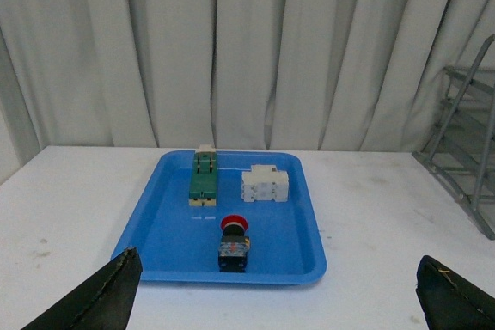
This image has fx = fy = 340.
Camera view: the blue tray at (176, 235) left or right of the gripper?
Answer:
left
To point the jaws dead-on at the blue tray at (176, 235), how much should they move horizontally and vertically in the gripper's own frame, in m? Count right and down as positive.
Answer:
-0.104, 0.252
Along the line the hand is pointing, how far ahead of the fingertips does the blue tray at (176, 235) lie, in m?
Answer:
0.317
